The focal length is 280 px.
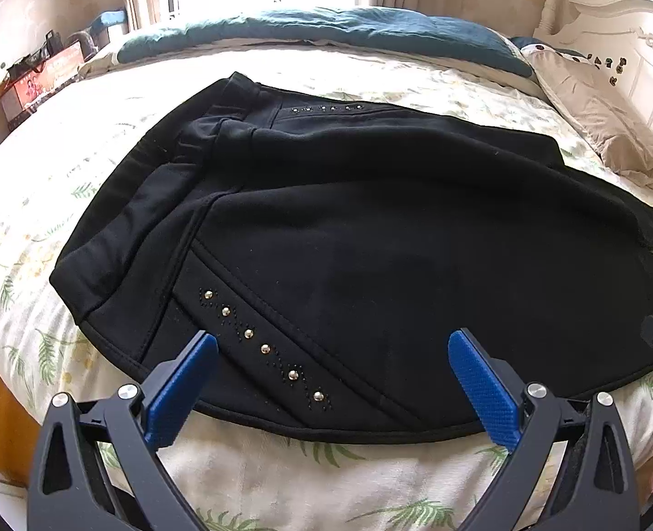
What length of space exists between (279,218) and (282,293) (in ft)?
0.168

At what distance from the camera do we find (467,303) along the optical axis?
150mm

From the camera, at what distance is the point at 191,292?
14.4 cm

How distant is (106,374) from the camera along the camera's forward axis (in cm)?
11.9

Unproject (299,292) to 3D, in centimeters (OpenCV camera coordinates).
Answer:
(-1.4, 1.4, 14.8)

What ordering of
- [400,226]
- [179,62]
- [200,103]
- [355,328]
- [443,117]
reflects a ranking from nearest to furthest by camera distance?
[355,328], [400,226], [200,103], [443,117], [179,62]

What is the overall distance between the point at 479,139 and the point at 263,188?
9.85 inches

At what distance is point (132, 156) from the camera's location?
0.580 feet

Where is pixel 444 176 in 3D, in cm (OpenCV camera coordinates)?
(9.3, -7.0, 20.1)

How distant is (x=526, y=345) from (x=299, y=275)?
0.470 feet

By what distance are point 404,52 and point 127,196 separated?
687 millimetres

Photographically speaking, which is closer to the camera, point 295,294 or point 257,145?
point 295,294

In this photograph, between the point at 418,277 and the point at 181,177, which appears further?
the point at 181,177

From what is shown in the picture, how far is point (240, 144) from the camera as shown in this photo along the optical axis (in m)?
0.198

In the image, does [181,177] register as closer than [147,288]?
No

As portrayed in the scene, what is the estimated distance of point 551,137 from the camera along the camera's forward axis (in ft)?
0.808

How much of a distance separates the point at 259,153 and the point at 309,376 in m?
0.161

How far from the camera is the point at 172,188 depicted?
0.597 feet

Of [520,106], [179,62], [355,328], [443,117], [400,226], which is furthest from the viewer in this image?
[179,62]

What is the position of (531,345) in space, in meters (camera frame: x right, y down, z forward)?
(0.124, 0.050, 0.133)

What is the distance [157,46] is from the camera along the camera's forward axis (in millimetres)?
546

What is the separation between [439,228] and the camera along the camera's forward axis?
0.593 feet

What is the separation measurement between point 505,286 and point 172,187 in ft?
0.799
